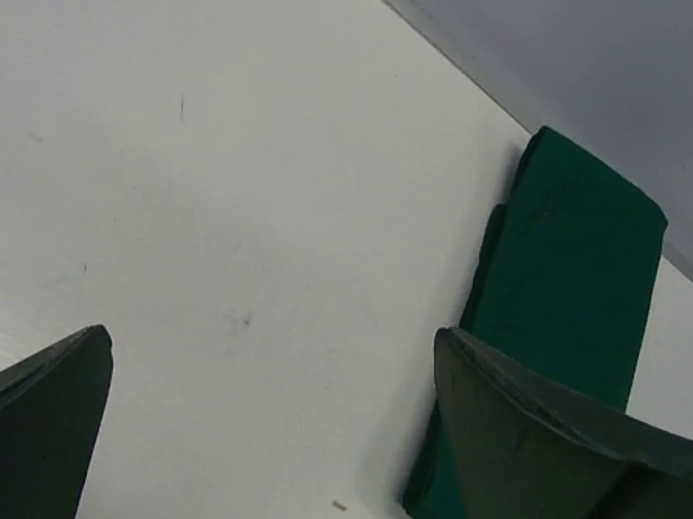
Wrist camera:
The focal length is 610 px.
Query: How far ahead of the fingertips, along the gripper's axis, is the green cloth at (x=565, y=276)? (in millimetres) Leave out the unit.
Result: 206
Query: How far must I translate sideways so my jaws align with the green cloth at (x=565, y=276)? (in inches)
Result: 8.1 right
